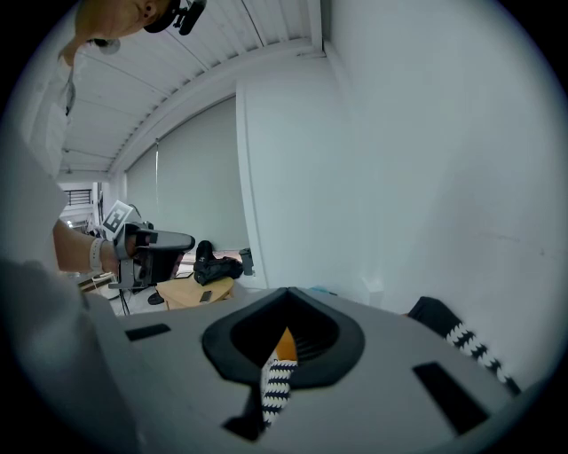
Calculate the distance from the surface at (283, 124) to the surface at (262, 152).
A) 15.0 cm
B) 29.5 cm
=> B
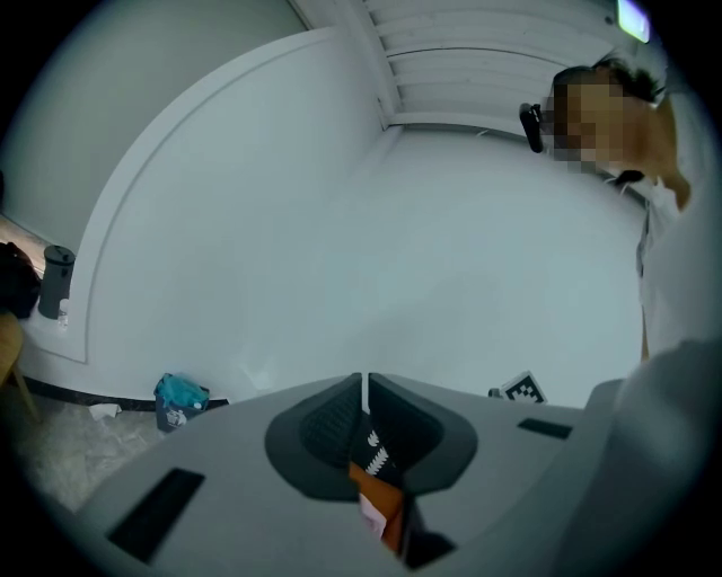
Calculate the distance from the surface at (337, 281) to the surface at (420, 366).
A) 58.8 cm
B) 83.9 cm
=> A
